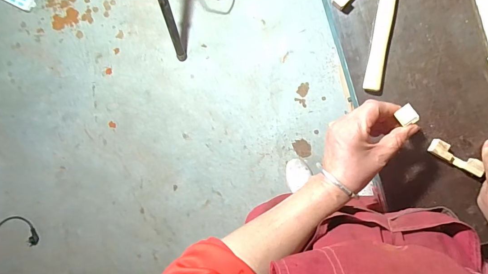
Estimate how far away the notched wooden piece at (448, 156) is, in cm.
50.7
